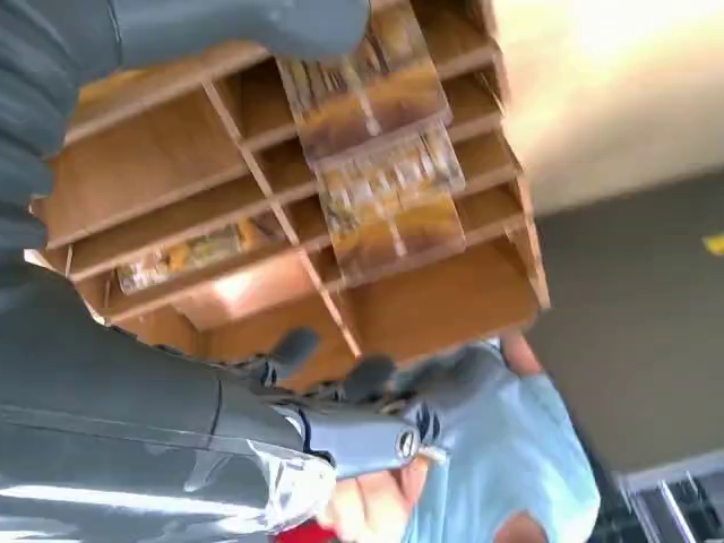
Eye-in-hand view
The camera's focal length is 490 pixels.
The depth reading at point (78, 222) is 20.2 cm.
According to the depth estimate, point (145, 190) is 20.0 cm from the camera.
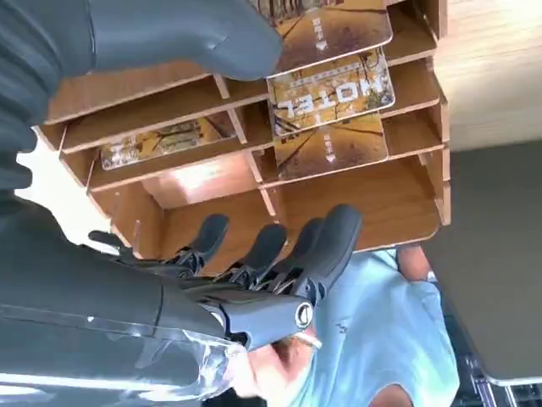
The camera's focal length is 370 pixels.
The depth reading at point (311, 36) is 15.6 cm.
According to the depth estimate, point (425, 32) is 17.0 cm from the camera.
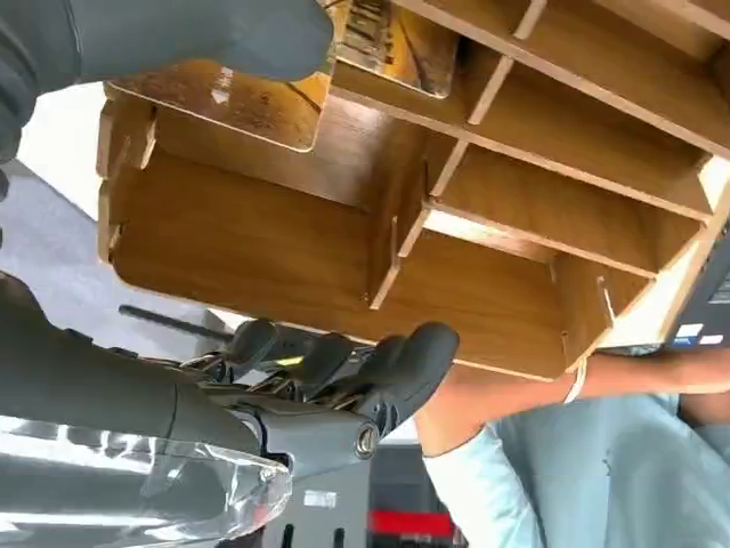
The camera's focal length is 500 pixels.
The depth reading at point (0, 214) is 144.0 cm.
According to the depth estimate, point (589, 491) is 62.0 cm from the camera.
